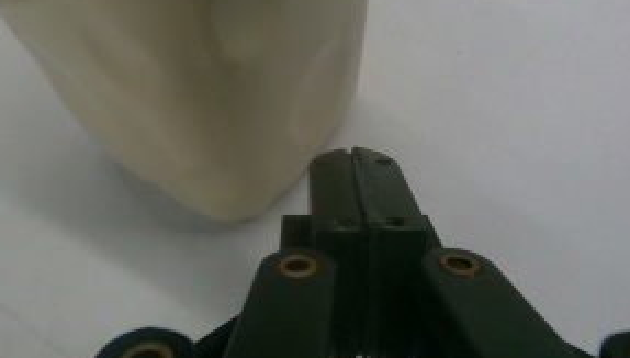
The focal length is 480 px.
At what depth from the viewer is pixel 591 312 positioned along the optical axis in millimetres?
148

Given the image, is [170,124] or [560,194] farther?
[560,194]

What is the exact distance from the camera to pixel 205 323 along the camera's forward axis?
147 mm

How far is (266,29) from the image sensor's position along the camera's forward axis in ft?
0.335

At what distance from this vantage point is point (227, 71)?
0.102 meters

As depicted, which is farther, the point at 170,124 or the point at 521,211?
the point at 521,211

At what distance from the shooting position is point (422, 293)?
71mm

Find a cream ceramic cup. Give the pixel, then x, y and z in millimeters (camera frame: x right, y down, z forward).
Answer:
(172,40), at (-27, -26, 90)

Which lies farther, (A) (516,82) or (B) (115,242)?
(A) (516,82)

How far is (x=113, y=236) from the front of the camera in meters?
0.161

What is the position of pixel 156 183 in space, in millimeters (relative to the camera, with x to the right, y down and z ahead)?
(-52, 1, 155)

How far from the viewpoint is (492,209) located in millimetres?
165

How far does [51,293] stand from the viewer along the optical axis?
0.152m

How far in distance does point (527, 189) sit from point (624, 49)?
8.7 cm

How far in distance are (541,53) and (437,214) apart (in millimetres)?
91

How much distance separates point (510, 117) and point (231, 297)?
12.2cm

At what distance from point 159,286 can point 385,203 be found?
0.316ft

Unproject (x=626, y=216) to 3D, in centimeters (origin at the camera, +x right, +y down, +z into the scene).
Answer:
(10.6, 1.3, 16.3)
